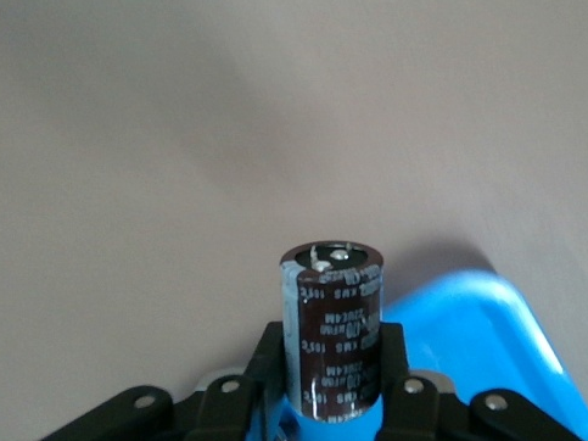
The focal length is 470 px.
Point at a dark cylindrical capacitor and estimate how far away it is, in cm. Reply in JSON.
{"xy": [330, 329], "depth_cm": 13.3}
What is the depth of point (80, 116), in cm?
26.0
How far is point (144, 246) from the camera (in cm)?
27.6
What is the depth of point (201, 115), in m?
0.26
